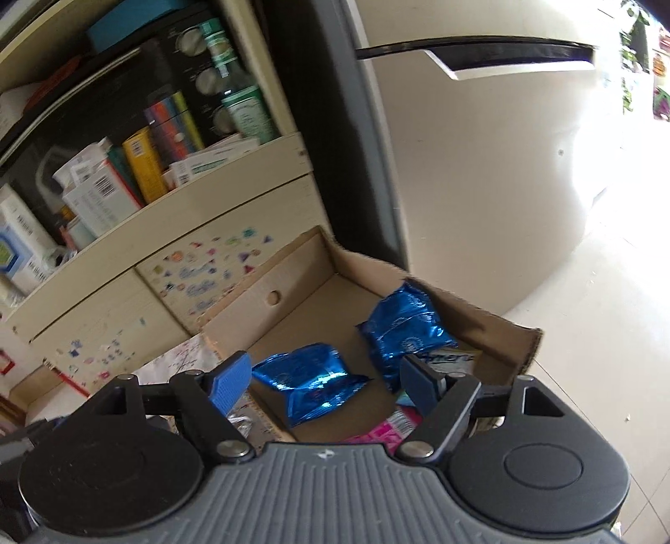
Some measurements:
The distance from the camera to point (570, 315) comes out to 0.570 metres.
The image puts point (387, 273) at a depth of 0.335 metres.
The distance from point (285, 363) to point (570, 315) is 0.679 metres.
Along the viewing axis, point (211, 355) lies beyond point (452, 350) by 0.134 metres.
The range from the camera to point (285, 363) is 0.282 metres.
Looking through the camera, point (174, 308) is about 0.417 metres away.
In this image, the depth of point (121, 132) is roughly 0.317 metres.
